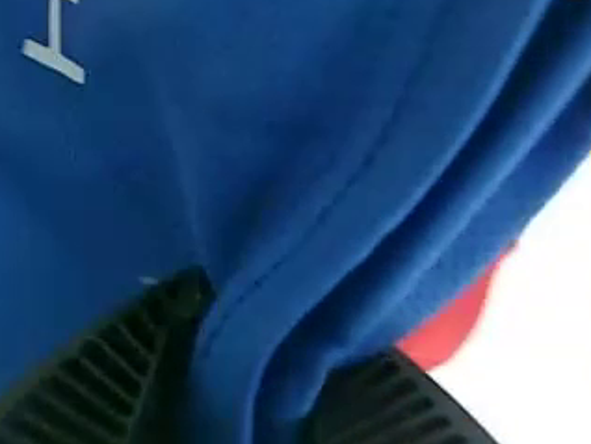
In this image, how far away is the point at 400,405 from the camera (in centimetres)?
10.5

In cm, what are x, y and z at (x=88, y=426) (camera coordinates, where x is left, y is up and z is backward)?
(2.4, -2.4, -9.8)

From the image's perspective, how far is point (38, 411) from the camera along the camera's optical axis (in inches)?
3.87

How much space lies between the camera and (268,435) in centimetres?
11.4

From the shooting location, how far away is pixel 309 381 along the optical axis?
0.366 ft

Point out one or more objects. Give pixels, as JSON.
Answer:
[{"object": "red shirt", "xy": [458, 313]}]

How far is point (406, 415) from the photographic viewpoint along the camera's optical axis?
103mm

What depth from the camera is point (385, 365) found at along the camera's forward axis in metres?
0.113

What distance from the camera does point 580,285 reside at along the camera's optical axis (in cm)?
27.2

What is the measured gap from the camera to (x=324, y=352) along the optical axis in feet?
0.366
